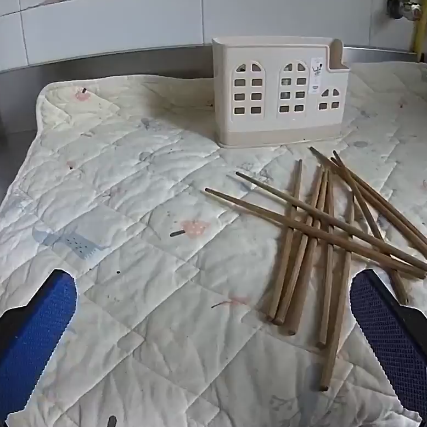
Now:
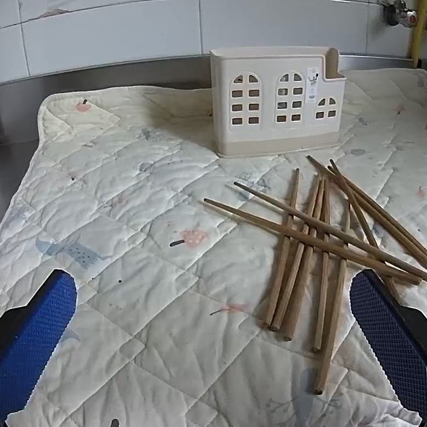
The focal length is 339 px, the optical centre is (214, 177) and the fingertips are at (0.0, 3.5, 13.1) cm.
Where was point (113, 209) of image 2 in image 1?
[112, 198]
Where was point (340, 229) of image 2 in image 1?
[344, 221]
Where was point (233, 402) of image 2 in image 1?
[235, 398]
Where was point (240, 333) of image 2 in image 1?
[242, 327]
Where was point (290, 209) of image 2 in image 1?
[293, 200]
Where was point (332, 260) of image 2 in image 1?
[337, 252]
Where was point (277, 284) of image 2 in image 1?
[281, 277]
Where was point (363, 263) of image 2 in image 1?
[367, 255]
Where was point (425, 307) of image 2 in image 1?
out of view
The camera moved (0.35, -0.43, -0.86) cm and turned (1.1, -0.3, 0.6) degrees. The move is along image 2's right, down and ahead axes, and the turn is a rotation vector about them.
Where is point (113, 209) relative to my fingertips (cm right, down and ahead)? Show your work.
Same point in image 1: (112, 198)
Lens distortion: small
With the camera's turn undone = (112, 198) rotated by (-1.1, 0.3, -0.6) degrees = (114, 206)
Disparity in y = 206 − 209 = -3 px, too small to triangulate
Estimated depth ≈ 37.4 cm
Right of the camera ≈ -11.6 cm
Down from the camera ≈ 3.6 cm
Offset = (right, down, depth) − fingertips = (-11.6, 3.6, 37.4) − (0.0, 3.5, 13.1) = (-11.6, 0.1, 24.3) cm
Between the fingers? no
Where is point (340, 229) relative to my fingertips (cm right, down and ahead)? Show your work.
Same point in image 1: (344, 221)
Lens distortion: small
With the camera's turn undone = (344, 221) rotated by (-1.1, 0.3, -0.6) degrees = (347, 226)
Disparity in x = 347 − 340 = 7 px, too small to triangulate
Estimated depth ≈ 30.9 cm
Right of the camera ≈ 12.1 cm
Down from the camera ≈ 5.0 cm
Offset = (right, down, depth) − fingertips = (12.1, 5.0, 30.9) − (0.0, 3.5, 13.1) = (12.1, 1.5, 17.8) cm
Between the fingers? no
